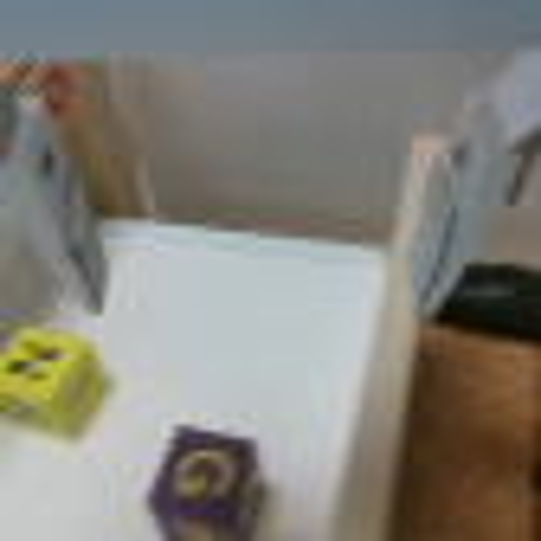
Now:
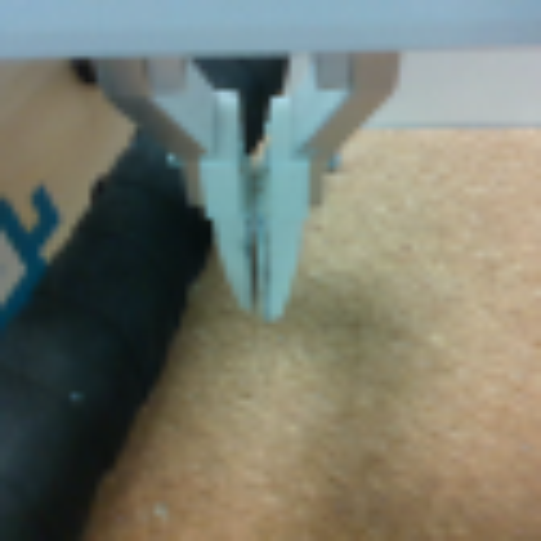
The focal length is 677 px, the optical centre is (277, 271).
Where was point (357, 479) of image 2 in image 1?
out of view
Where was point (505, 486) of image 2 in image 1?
out of view
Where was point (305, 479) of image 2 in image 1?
out of view
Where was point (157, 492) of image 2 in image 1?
out of view
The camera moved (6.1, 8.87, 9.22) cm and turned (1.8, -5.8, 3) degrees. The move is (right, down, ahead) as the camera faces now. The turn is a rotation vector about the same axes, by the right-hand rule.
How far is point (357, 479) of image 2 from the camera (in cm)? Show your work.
Match in image 1: out of view, so can't triangulate
Depth by eye: about 27.3 cm
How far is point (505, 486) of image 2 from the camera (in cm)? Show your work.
Match in image 1: out of view, so can't triangulate
Depth by eye: about 26.1 cm
